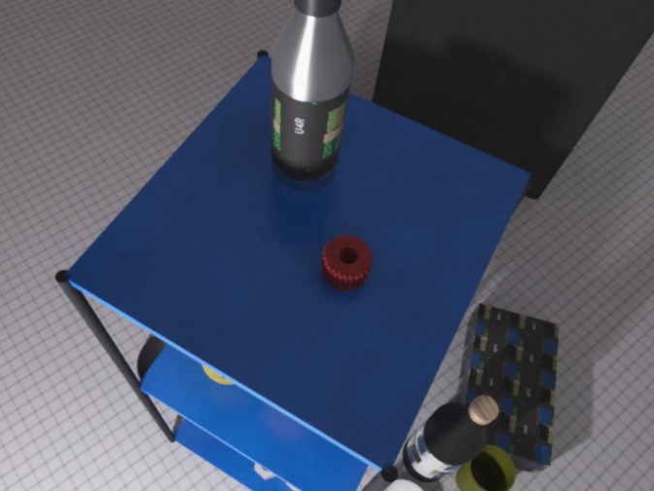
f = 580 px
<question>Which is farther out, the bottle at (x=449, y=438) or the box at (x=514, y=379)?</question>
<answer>the box</answer>
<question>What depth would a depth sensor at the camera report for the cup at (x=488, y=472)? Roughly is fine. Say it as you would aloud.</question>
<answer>ninety-two centimetres</answer>
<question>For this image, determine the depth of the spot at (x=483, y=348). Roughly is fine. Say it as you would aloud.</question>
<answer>ninety-seven centimetres</answer>
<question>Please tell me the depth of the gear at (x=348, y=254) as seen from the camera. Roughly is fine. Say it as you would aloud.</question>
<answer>forty-five centimetres</answer>
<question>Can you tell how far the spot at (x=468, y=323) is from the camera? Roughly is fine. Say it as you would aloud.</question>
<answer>one hundred six centimetres</answer>
